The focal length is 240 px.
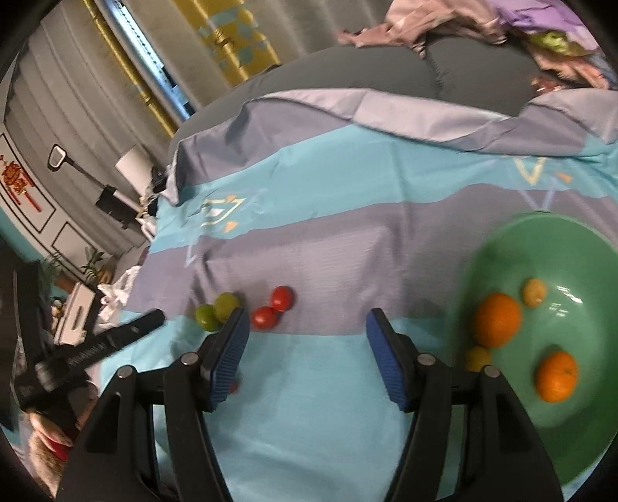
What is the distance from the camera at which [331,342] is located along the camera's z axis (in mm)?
225

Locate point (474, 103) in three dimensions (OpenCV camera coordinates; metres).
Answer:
(0.327, -0.297, 0.315)

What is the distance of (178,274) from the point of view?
413 mm

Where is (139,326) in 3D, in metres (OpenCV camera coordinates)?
(-0.145, 0.062, 0.156)

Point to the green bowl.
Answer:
[579, 270]

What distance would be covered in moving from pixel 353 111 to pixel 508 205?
1.078 feet

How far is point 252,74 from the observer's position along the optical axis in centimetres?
73.3

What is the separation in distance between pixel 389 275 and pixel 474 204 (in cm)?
14.1

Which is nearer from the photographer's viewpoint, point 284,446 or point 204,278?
point 284,446

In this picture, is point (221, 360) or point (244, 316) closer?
point (221, 360)

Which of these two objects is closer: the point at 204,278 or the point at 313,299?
the point at 313,299

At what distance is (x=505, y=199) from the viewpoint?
21.4 centimetres

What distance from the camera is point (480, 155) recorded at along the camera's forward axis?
27.3 centimetres

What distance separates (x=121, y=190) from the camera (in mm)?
1186

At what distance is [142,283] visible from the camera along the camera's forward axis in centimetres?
46.2

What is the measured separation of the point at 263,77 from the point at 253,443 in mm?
689

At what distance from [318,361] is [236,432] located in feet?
0.406

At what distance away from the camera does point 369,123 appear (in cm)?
39.1
